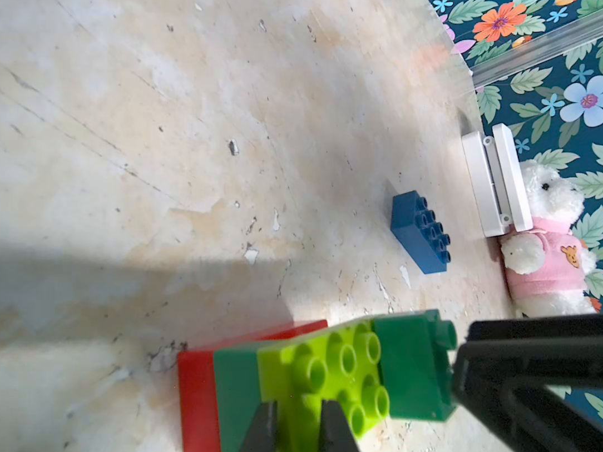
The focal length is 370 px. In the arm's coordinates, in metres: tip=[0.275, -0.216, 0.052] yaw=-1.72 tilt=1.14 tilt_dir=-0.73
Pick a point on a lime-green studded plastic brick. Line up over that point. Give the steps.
Lime-green studded plastic brick: at (322, 365)
Where the gripper would land: (301, 420)
Gap right in the picture: about -0.002 m
Gap up in the picture: about 0.013 m
Picture right, in the arm's axes = (cos(yaw), sin(yaw)) = (cos(-1.72), sin(-1.72)) = (-0.149, -0.989)
Picture up, in the arm's axes = (-sin(yaw), cos(yaw)) = (0.989, -0.149)
Move = gap right * picture right + gap up * picture up = -0.002 * (-0.149, -0.989) + 0.013 * (0.989, -0.149) = (0.013, 0.000) m
Goal = tip + move = (0.275, -0.216) + (0.013, 0.000) = (0.288, -0.216) m
Length of the move = sqrt(0.013^2 + 0.000^2) = 0.013 m
Lined up to begin with (within 0.02 m)? 0.013 < 0.02, so yes
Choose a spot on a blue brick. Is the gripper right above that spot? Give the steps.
Blue brick: at (415, 226)
Where the gripper would land: (301, 420)
Gap right in the picture: about 0.151 m
Gap up in the picture: about 0.098 m
Picture right, in the arm's axes = (cos(yaw), sin(yaw)) = (cos(-1.72), sin(-1.72)) = (-0.149, -0.989)
Picture up, in the arm's axes = (-sin(yaw), cos(yaw)) = (0.989, -0.149)
Move = gap right * picture right + gap up * picture up = 0.151 * (-0.149, -0.989) + 0.098 * (0.989, -0.149) = (0.074, -0.164) m
Goal = tip + move = (0.275, -0.216) + (0.074, -0.164) = (0.349, -0.380) m
Length of the move = sqrt(0.074^2 + (-0.164)^2) = 0.180 m
Lined up (within 0.02 m)? 0.180 >= 0.02, so no
